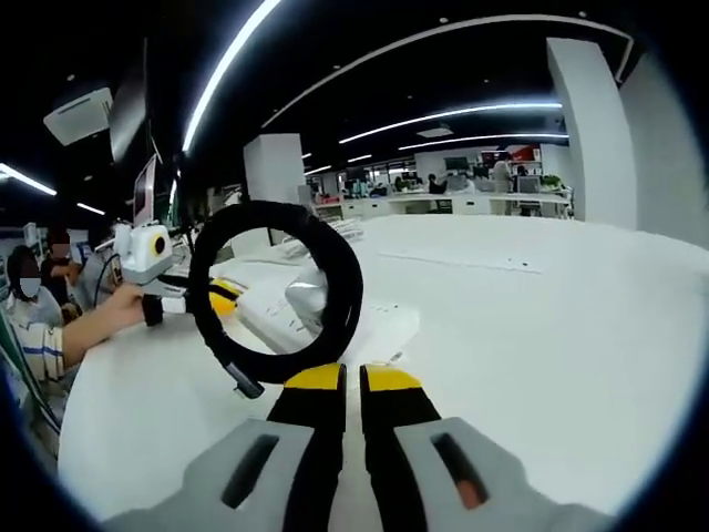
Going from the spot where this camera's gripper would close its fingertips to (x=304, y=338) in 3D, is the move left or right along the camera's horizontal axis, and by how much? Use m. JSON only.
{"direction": "left", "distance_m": 0.053}

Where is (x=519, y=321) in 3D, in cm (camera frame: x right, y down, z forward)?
(14.9, 5.2, 16.8)

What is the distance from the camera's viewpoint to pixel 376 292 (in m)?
0.29

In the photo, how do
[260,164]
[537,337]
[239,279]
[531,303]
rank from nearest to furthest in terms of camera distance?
[537,337]
[531,303]
[239,279]
[260,164]

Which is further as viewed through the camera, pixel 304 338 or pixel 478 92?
pixel 478 92

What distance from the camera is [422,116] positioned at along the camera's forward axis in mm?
3860

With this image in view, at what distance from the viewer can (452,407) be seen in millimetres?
110

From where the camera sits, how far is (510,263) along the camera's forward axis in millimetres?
300

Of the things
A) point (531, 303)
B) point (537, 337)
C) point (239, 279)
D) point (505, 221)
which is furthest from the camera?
point (505, 221)

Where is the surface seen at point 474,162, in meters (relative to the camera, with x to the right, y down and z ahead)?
(2.709, -2.275, 4.373)

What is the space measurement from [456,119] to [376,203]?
3221 millimetres

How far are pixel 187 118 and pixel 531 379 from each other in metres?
4.34

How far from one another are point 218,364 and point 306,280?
134mm

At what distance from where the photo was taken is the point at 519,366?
122 mm

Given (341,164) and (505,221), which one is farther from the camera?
(341,164)

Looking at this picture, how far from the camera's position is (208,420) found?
112 millimetres

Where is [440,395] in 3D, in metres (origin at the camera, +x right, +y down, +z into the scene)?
(0.054, 0.081, 0.122)

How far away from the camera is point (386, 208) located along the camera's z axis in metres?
2.73

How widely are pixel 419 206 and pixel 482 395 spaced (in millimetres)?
3105

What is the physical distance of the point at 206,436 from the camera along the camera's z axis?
99 millimetres

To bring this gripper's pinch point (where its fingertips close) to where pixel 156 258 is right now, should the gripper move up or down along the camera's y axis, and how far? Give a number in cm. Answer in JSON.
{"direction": "up", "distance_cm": 6.2}

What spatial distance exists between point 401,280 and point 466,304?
0.10 m

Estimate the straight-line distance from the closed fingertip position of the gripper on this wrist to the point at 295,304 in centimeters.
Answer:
5.6

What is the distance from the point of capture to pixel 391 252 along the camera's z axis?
45.9 centimetres

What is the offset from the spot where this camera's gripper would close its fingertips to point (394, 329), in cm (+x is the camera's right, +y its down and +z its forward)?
(2.6, 0.4, 7.6)

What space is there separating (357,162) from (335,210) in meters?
2.72

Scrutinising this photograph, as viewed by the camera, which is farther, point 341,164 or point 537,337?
point 341,164
